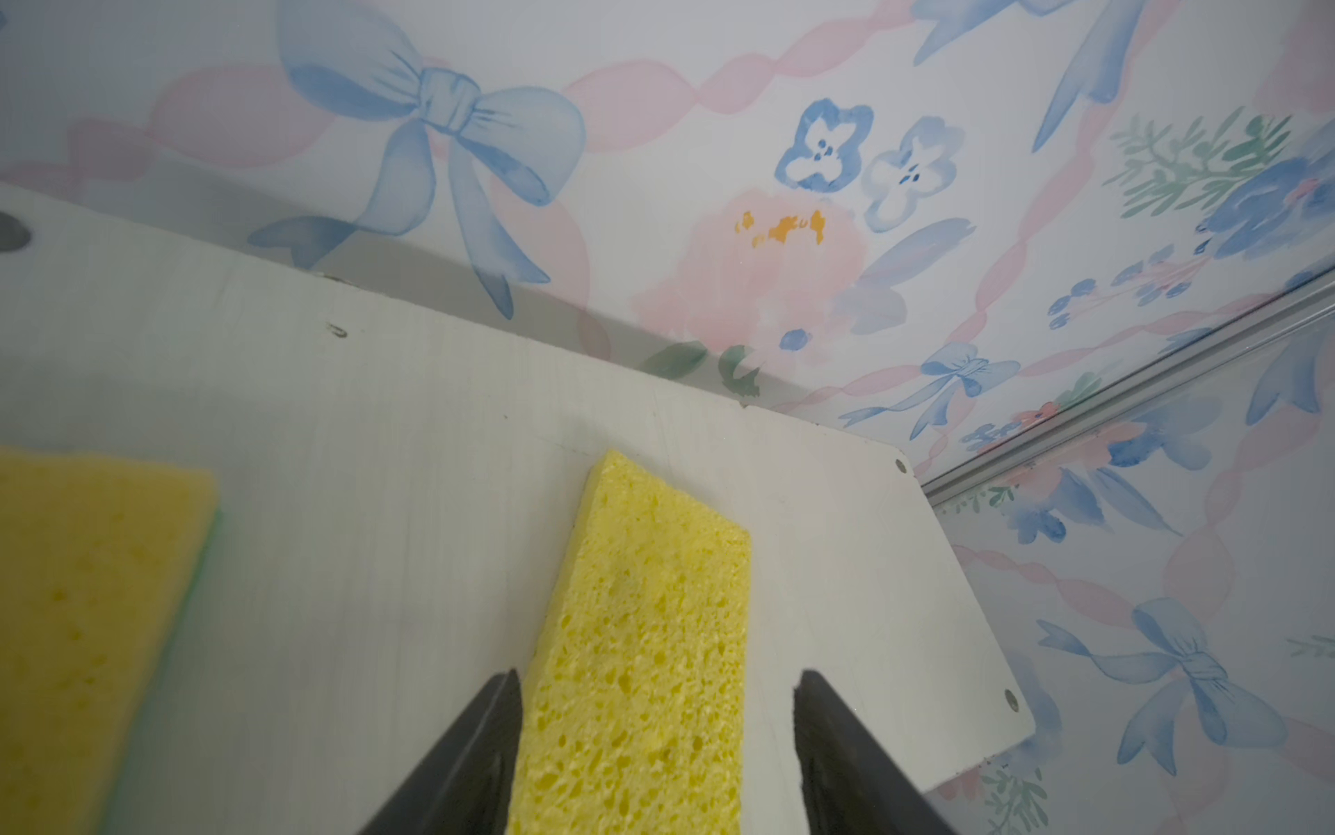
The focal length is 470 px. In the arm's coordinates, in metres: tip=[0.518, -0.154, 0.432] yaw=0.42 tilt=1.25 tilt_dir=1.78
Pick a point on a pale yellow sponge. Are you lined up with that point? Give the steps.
Pale yellow sponge: pixel (104, 523)
Going straight down, the gripper lands at: (547, 744)
Gap right in the picture ≈ -0.105 m
Gap up in the picture ≈ 0.027 m
Picture right, in the arm's axes = (cos(yaw), sin(yaw)) = (cos(0.42), sin(0.42)) = (0.913, 0.408)
Picture up, in the arm's axes = (-sin(yaw), cos(yaw)) = (-0.408, 0.913)
Move = gap right × picture right + gap up × picture up = -0.105 × (0.913, 0.408) + 0.027 × (-0.408, 0.913) = (-0.107, -0.018) m
New position = tip + move = (0.518, -0.154) + (-0.107, -0.018) = (0.411, -0.172) m
Distance to move = √((-0.107)² + (-0.018)²) = 0.109 m
Lined up (within 0.02 m)? 0.109 ≥ 0.02, so no
